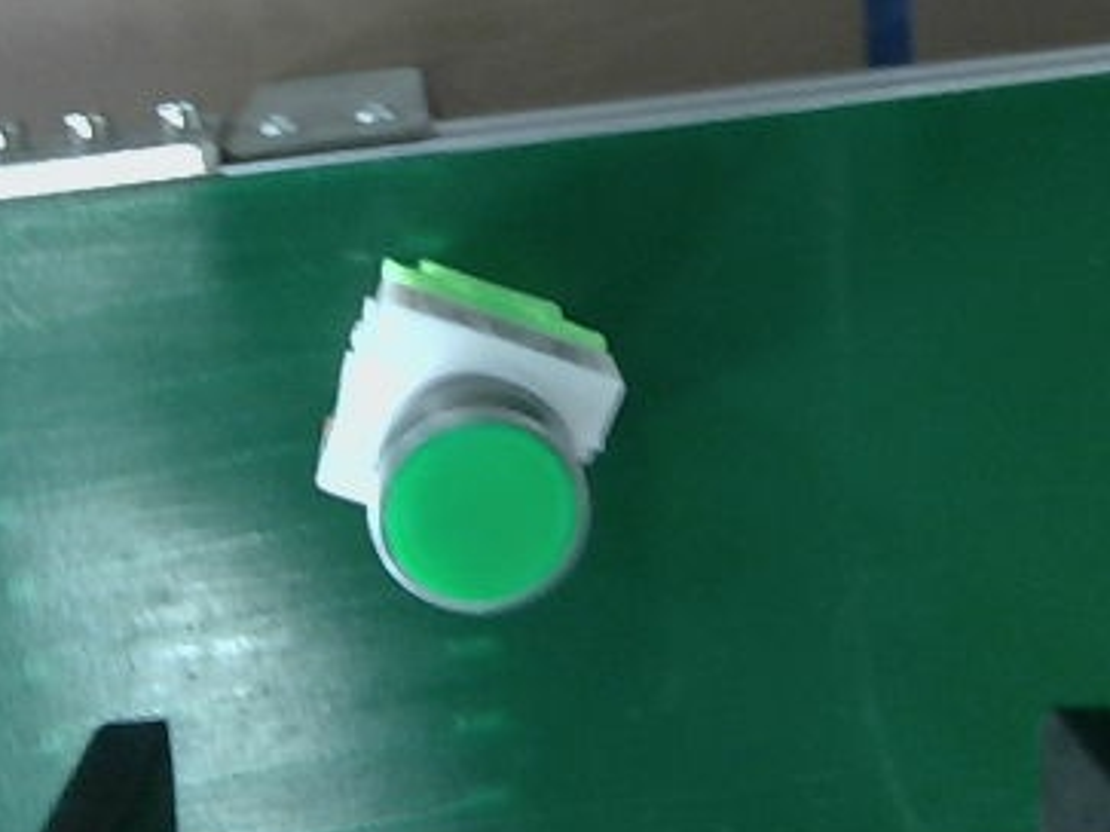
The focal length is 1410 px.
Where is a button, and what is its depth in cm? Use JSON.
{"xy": [472, 460], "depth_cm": 20.5}
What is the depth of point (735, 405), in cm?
24.4
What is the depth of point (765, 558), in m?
0.251
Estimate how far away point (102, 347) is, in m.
0.232
